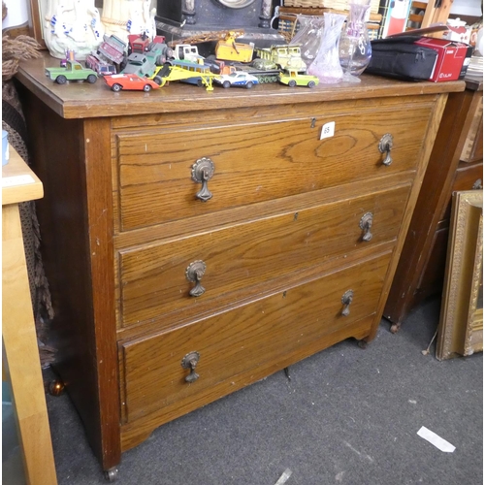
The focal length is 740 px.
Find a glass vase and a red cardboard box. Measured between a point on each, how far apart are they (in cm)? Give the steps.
Glass vase: pixel (329, 50), depth ≈ 177.5 cm
Red cardboard box: pixel (447, 58), depth ≈ 186.0 cm
Offset in the image plane ≈ 30.9 cm
Depth offset = 186.0 - 177.5 = 8.5 cm
Total distance = sqrt(offset in the image plane^2 + depth offset^2) = sqrt(30.9^2 + 8.5^2) = 32.0 cm
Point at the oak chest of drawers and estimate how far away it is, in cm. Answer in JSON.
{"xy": [216, 233], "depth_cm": 170.9}
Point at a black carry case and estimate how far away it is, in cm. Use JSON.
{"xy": [402, 58], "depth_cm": 185.1}
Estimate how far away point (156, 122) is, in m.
1.498
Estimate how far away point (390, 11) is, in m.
2.194
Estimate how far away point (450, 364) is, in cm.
239.8
